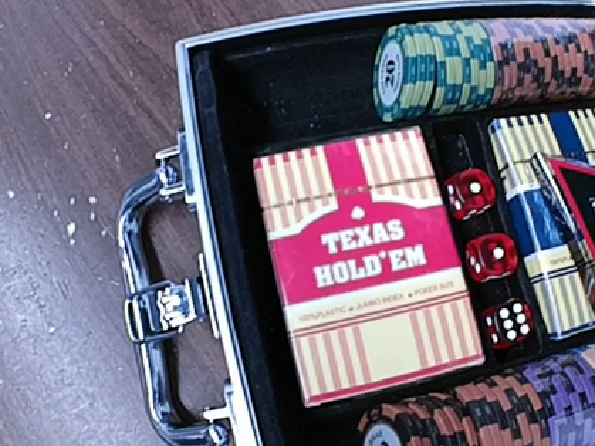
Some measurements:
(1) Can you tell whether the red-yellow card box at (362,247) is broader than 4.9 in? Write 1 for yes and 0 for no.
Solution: 0
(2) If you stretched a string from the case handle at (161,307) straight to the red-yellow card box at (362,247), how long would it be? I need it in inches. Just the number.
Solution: 2.9
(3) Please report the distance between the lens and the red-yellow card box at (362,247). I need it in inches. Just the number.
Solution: 6.6
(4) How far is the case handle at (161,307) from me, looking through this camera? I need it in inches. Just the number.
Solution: 6.4
